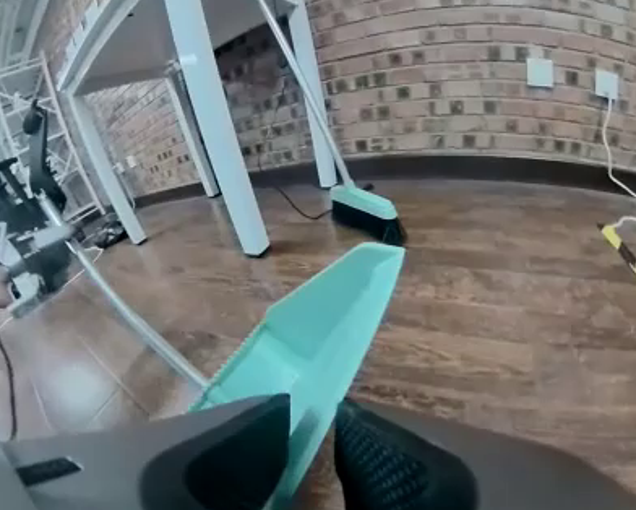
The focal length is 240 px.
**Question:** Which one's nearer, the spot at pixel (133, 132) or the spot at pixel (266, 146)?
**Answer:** The spot at pixel (266, 146).

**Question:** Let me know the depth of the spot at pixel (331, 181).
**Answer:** About 36.2 inches.

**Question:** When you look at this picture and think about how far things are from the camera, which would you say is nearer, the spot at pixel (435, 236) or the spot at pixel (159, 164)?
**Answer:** The spot at pixel (435, 236).

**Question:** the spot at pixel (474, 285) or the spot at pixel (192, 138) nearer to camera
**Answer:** The spot at pixel (474, 285).

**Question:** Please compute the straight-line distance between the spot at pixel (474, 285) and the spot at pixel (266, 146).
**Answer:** About 39.0 inches.

